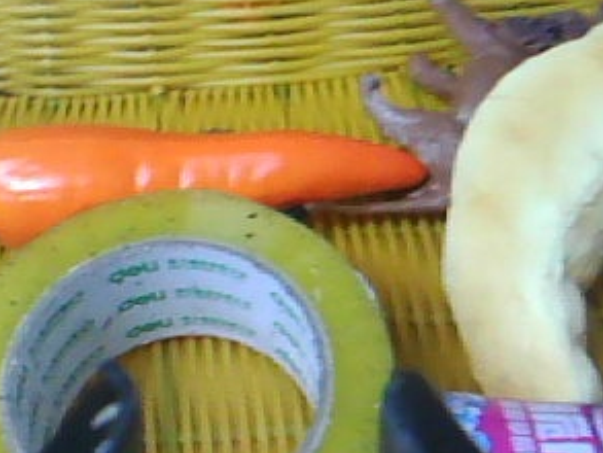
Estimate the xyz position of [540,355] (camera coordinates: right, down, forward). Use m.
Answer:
(0.062, 0.033, 0.268)

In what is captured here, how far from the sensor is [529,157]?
0.933 ft

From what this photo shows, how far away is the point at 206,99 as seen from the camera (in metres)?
0.370

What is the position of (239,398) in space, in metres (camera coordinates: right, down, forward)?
(-0.018, 0.051, 0.300)

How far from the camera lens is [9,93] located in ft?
1.217

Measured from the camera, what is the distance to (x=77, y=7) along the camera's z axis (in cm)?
35.8

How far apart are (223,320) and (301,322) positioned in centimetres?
4.4

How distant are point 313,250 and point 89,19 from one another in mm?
147

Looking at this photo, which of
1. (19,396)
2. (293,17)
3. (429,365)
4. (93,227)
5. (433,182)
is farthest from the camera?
(293,17)

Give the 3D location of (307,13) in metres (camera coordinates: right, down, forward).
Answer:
(0.002, -0.078, 0.364)

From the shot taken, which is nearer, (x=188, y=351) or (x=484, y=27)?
(x=188, y=351)

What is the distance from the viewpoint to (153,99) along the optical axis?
37.0 cm

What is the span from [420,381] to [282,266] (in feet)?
0.515

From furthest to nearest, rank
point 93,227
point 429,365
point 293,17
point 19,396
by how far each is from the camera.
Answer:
point 293,17 → point 429,365 → point 93,227 → point 19,396

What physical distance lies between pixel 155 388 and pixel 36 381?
0.048 m

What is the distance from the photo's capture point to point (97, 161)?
0.308m

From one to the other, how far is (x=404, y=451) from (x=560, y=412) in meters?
0.155

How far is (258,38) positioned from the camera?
36.6 centimetres

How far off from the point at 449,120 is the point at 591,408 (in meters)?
0.111

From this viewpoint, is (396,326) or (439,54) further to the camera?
(439,54)

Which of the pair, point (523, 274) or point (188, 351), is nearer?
point (523, 274)

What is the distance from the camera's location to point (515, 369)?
270 millimetres

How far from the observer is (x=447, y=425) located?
100mm
